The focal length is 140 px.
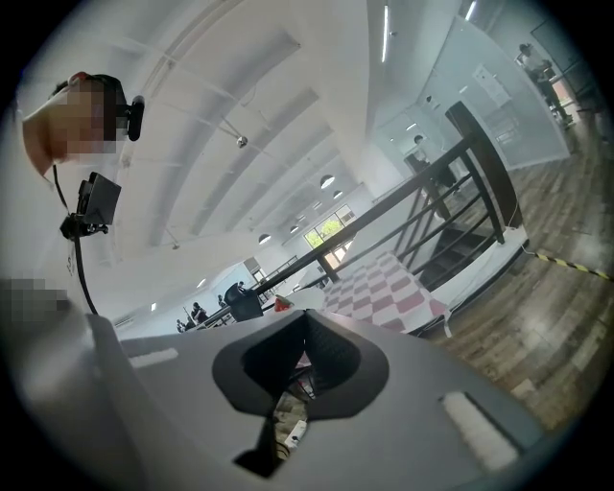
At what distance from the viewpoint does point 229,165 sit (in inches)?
135.42

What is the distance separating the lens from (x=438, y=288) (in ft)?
3.50

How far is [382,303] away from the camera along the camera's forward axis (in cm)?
52.6

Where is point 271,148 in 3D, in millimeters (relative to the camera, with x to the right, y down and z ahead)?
(-1006, -2637, 3642)

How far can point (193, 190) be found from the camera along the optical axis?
323.4 cm

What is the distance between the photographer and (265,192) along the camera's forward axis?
5299mm

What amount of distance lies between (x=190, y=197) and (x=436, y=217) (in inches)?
228.19

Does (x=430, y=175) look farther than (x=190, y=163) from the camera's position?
No

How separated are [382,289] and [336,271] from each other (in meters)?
0.63

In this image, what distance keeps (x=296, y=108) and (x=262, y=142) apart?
4.138 ft

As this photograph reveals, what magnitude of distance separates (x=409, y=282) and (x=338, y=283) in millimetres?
607

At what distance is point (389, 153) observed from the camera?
300.1cm

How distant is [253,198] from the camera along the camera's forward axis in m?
5.39

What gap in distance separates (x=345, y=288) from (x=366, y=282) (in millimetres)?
164

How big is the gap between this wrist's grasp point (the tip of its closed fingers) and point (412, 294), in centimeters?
53.2

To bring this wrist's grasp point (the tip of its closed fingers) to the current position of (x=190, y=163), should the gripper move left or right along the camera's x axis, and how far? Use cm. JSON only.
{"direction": "left", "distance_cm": 240.0}

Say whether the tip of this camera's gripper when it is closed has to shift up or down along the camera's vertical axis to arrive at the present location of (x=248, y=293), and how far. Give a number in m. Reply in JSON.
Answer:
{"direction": "down", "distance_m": 0.454}

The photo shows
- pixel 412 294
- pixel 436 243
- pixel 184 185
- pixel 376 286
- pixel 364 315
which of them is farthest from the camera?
pixel 184 185

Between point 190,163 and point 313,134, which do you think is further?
point 313,134

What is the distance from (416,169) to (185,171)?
4496mm

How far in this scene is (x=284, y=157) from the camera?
4.36m

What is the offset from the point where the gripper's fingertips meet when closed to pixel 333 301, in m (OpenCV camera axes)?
(0.171, 0.317, 0.740)

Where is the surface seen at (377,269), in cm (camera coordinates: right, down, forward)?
(43.2, 17.5, 82.8)

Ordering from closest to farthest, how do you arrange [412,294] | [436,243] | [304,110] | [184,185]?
[412,294] → [436,243] → [184,185] → [304,110]

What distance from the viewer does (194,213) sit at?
393.5 centimetres

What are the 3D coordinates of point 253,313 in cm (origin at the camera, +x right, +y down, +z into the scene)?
(-50.4, 68.5, 126.1)

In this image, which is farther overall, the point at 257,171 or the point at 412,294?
the point at 257,171
